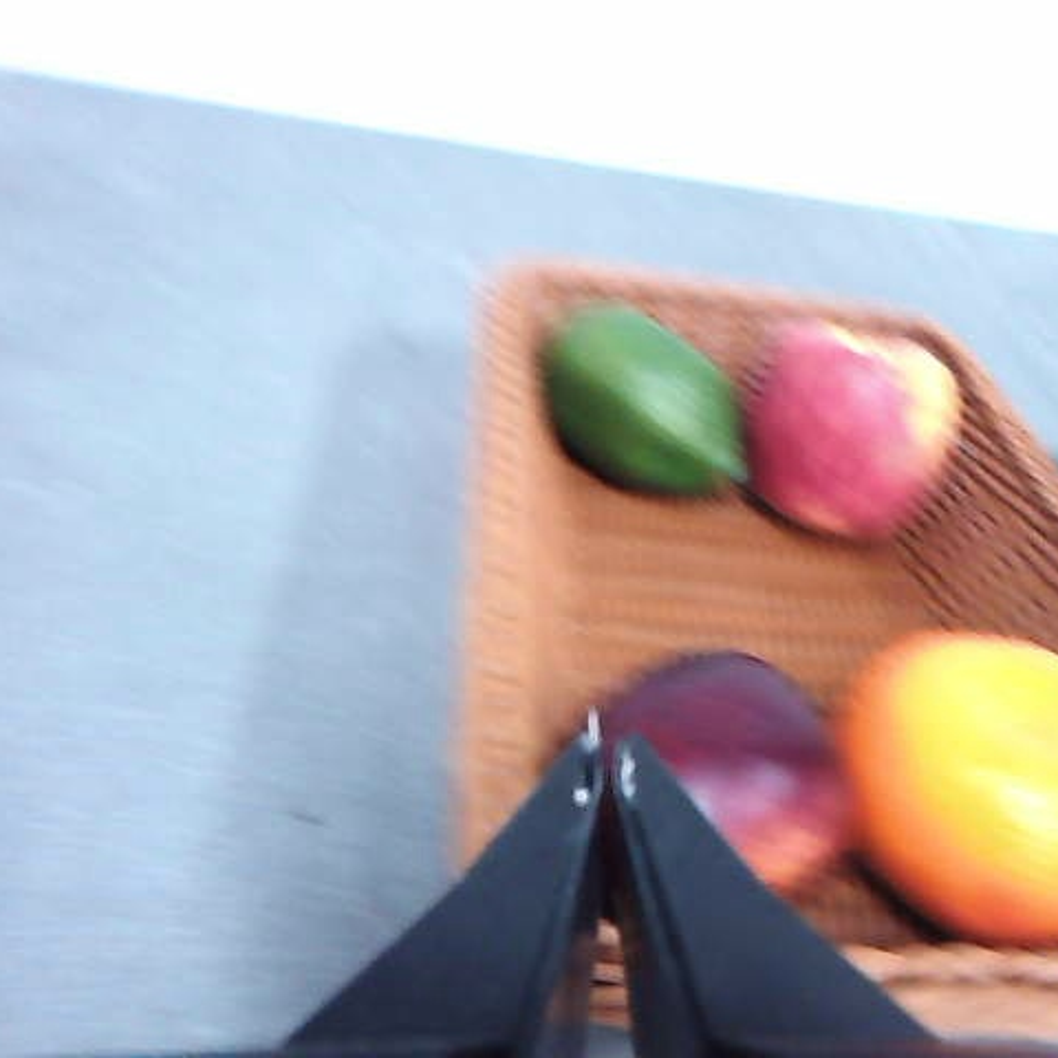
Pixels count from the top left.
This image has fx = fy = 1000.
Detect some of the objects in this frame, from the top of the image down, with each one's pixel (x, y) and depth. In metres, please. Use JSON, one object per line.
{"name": "green avocado", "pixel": [629, 397], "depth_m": 0.351}
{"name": "red peach", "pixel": [849, 433], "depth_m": 0.337}

